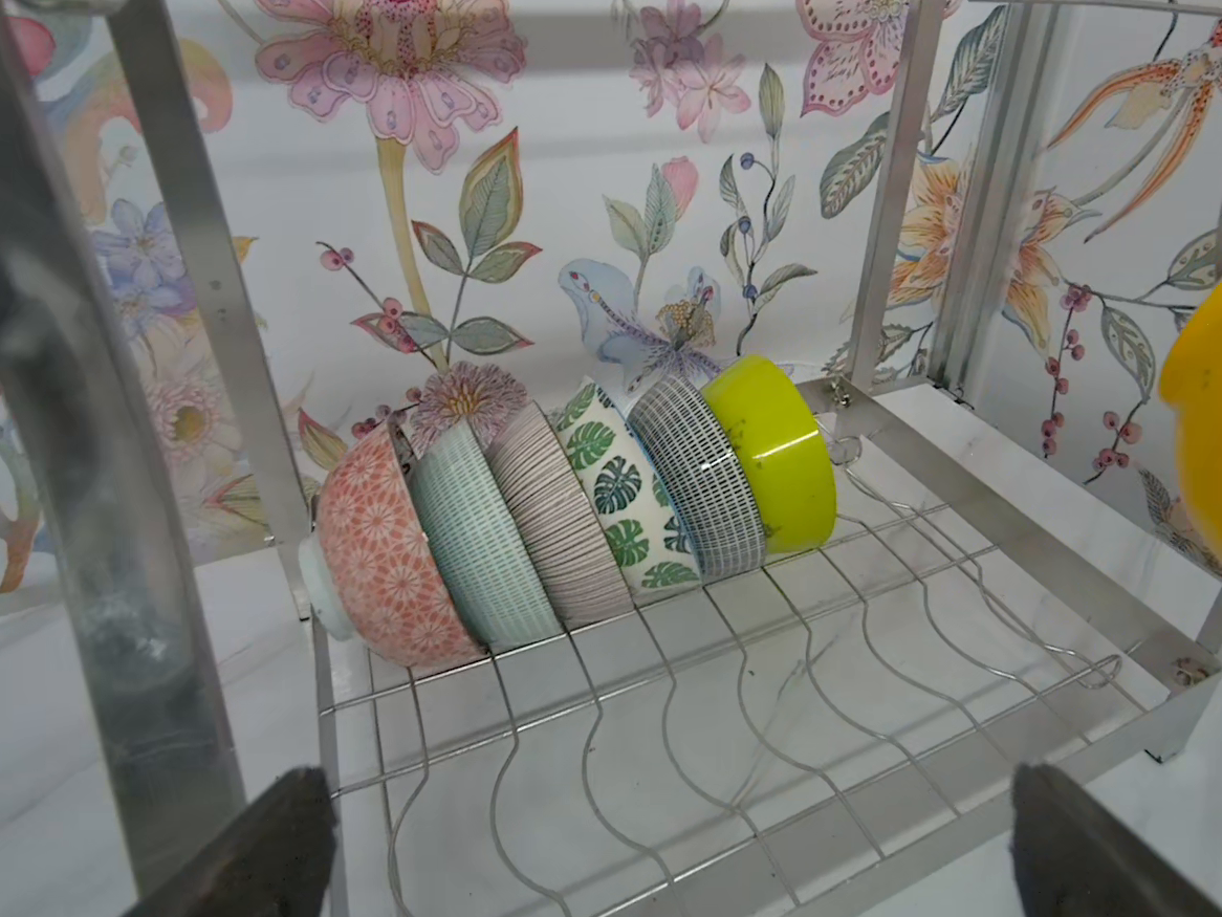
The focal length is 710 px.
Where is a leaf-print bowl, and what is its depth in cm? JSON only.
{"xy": [603, 451], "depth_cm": 33.4}
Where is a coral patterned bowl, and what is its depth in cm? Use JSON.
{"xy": [386, 582], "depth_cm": 28.9}
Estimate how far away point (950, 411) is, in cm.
63.2
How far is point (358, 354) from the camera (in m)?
0.491
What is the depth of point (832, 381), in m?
0.531
